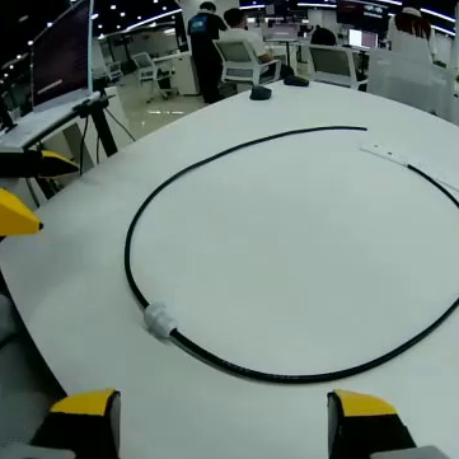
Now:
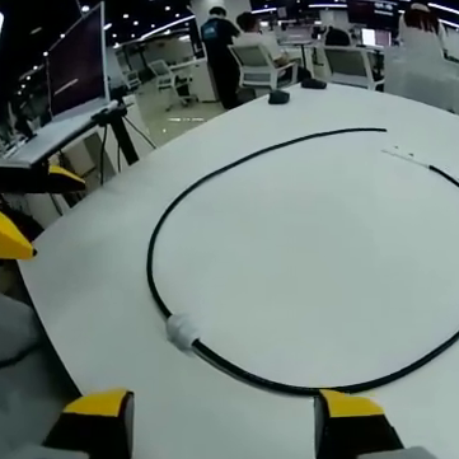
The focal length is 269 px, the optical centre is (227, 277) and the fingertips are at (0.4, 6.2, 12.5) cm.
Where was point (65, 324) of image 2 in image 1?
[43, 315]
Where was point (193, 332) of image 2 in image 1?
[171, 322]
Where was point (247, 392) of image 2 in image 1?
[226, 381]
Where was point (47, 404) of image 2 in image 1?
[27, 395]
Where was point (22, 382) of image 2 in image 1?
[0, 371]
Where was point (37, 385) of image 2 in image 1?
[15, 374]
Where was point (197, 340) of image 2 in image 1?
[175, 329]
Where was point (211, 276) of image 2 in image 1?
[188, 267]
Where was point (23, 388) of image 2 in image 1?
[3, 379]
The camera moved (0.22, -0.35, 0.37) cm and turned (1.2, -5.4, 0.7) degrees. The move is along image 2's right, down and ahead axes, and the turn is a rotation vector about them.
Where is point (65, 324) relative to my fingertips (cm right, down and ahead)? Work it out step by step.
Match in image 1: (43, 315)
Lens distortion: too large to triangulate
Estimated depth ≈ 27.7 cm
Right of the camera ≈ -19.4 cm
Down from the camera ≈ 5.7 cm
From the fingertips = (right, down, depth) − fingertips = (-19.4, 5.7, 27.7) − (0.4, 6.2, 12.5) = (-19.8, -0.5, 15.2) cm
Between the fingers? no
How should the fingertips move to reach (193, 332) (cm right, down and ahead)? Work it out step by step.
Match in image 1: (171, 322)
Lens distortion: small
Corrected for the turn = (171, 322) rotated by (-1.2, 5.4, -0.7) degrees = (197, 328)
Parallax in x = 197 − 193 = 4 px, too small to triangulate
Estimated depth ≈ 23.2 cm
Right of the camera ≈ -2.9 cm
Down from the camera ≈ 4.9 cm
From the fingertips = (right, down, depth) − fingertips = (-2.9, 4.9, 23.2) − (0.4, 6.2, 12.5) = (-3.3, -1.3, 10.7) cm
Between the fingers? no
